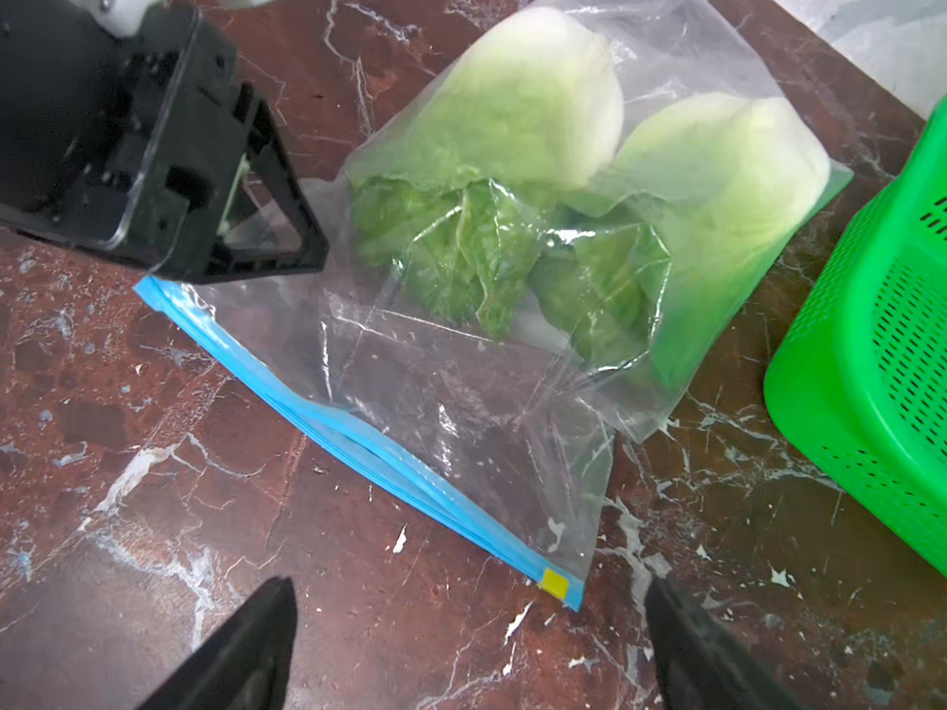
right or left: gripper position relative to the blue strip near (343, 435) in the photo? -> right
Do the gripper's fingertips sit within 80 cm of the green basket near (935, 383), measured in a straight line? Return a boolean. -> true
